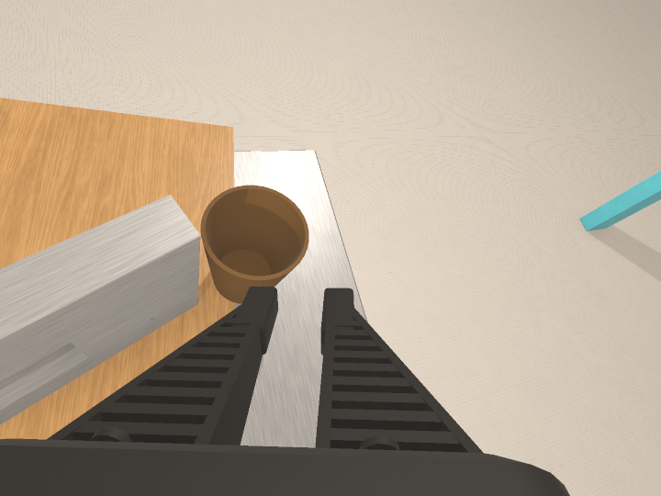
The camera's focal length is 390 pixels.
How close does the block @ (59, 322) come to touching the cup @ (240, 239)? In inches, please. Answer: 0.3
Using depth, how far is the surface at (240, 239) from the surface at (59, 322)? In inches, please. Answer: 6.4
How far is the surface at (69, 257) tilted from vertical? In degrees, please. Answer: 90
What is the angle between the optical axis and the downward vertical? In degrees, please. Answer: 32
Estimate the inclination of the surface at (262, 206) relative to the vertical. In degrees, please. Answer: 8
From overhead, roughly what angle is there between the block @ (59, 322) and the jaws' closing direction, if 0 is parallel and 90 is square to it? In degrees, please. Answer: 42
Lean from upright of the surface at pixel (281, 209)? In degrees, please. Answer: 8
